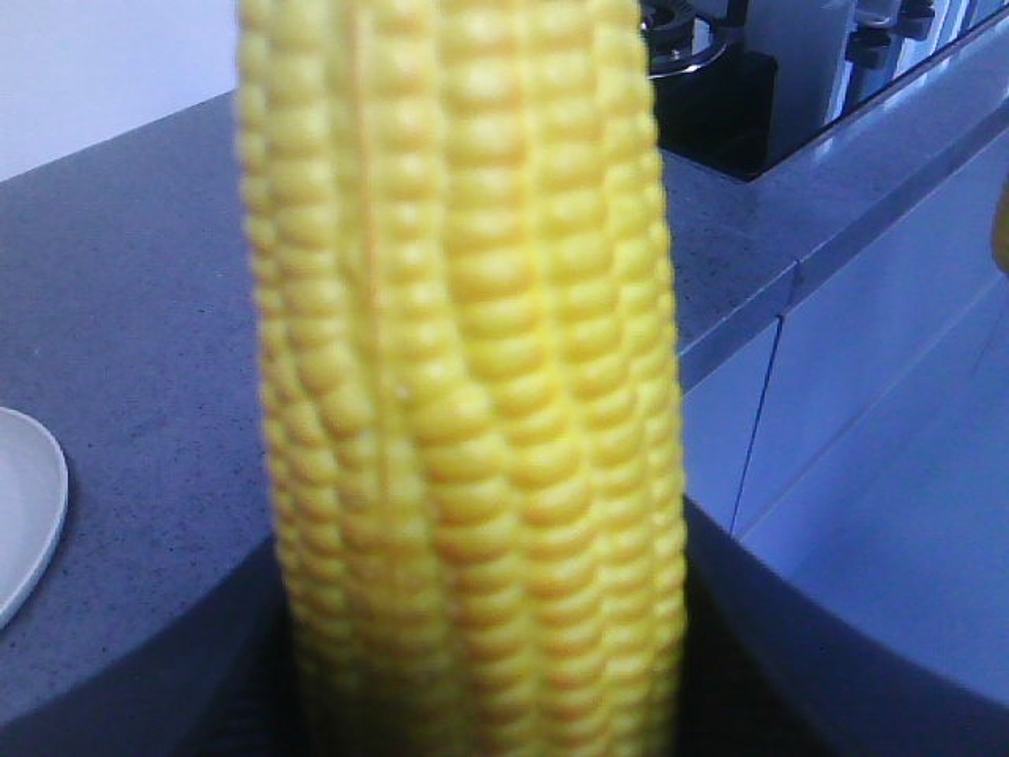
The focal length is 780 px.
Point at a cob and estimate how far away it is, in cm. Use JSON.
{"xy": [475, 363], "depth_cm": 7.2}
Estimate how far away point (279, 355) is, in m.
0.078
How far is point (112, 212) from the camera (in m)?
0.684
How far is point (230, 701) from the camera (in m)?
0.070
